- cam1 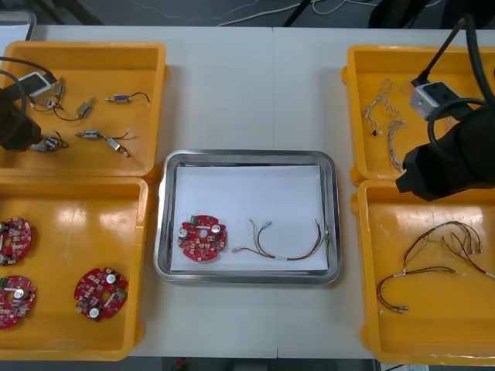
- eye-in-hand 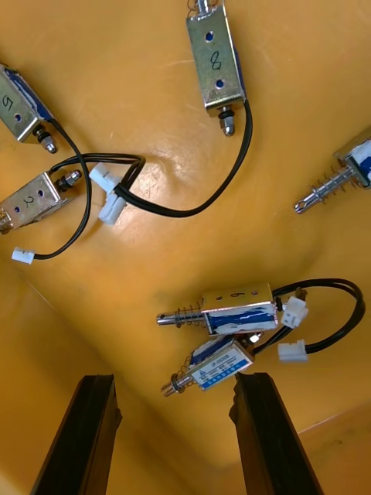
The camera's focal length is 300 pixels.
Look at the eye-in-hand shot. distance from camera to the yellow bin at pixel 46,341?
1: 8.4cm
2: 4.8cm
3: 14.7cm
3
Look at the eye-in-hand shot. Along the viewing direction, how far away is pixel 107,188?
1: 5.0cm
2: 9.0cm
2
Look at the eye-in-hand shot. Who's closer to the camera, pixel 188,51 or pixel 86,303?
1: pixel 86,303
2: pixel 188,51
2
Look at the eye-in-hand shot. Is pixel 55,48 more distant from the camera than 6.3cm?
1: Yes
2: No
1
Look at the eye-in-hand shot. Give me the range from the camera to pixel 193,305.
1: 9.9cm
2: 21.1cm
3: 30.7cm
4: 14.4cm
4
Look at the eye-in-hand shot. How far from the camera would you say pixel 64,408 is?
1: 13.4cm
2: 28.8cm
1
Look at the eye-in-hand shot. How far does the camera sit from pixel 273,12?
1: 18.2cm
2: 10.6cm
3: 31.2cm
2
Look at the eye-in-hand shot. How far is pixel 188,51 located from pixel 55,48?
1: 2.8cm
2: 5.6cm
2
